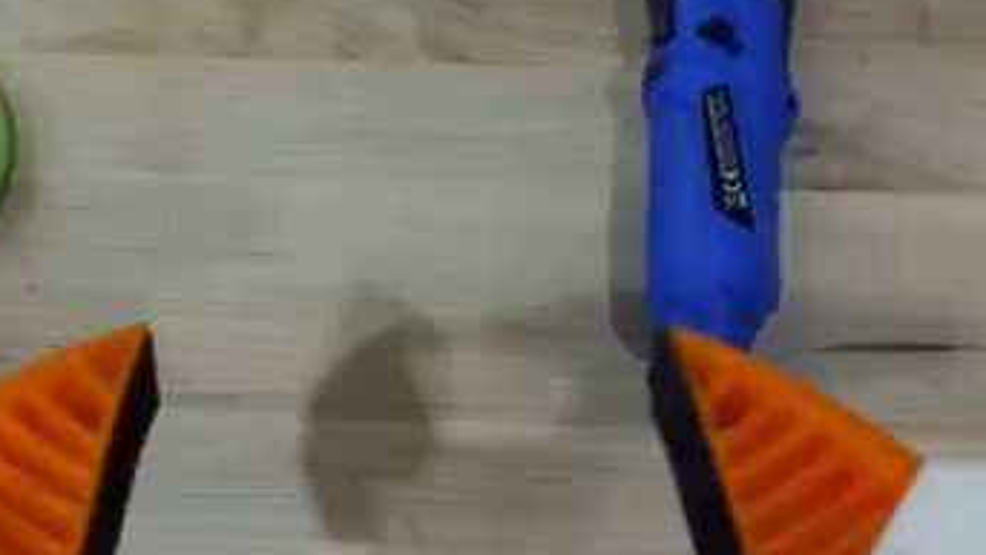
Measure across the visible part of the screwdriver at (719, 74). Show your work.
Real span ≈ 5.1 cm
Endpoints: (645, 74), (791, 74)
Span in pixels = 791 - 645 = 146 px
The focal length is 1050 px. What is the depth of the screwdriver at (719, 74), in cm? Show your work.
Depth = focal length * real span / span in pixels = 1050 * 5.1 / 146 = 36.7 cm
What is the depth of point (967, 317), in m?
0.396
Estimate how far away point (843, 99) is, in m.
0.404
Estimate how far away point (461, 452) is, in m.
0.400
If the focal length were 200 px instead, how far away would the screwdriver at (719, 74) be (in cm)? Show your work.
Depth = focal length * real span / span in pixels = 200 * 5.1 / 146 = 7.0 cm
